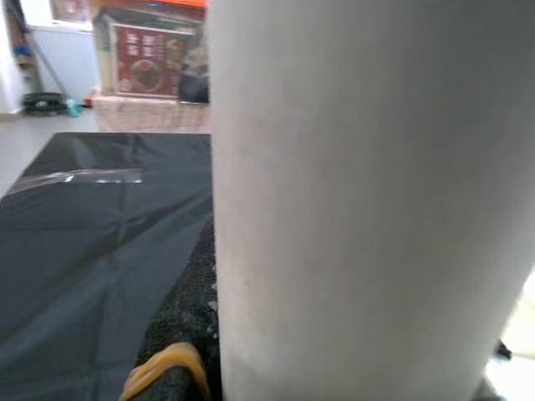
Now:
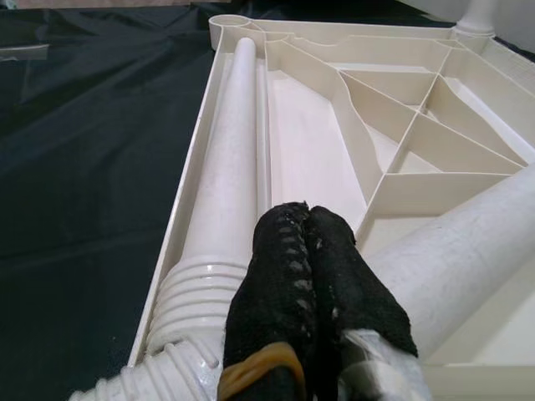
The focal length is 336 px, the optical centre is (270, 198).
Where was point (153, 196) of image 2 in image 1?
hidden
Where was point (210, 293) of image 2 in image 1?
out of view
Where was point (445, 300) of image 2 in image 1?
out of view
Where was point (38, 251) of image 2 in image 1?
hidden
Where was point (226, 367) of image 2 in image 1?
on the gripper
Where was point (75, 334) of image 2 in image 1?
out of view
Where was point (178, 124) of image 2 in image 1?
hidden
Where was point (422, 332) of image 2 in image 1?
out of view
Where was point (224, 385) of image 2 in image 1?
on the gripper
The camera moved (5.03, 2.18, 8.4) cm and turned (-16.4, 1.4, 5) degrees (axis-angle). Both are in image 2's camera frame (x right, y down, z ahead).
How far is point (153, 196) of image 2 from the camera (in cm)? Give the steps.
Match in image 1: hidden, so can't triangulate
Estimated depth ~ 21.8 cm
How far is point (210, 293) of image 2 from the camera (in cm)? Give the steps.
Match in image 1: out of view, so can't triangulate
Estimated depth ~ 9.6 cm
